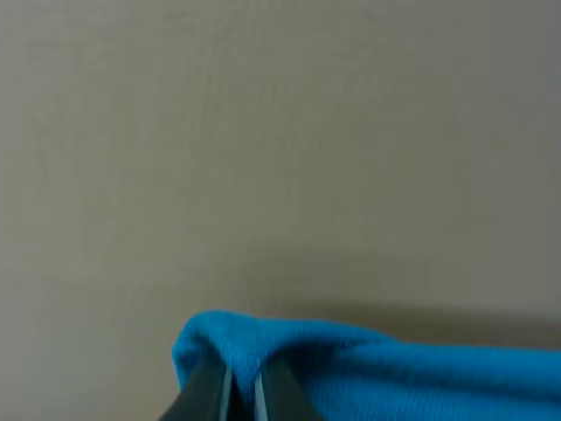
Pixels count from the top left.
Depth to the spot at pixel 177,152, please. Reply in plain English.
The camera is 9.3 in from the spot at pixel 177,152.

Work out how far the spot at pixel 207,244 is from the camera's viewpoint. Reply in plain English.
That's 10.9 in.

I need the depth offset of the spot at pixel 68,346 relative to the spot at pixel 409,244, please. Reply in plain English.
The spot at pixel 68,346 is 2.0 in farther back.

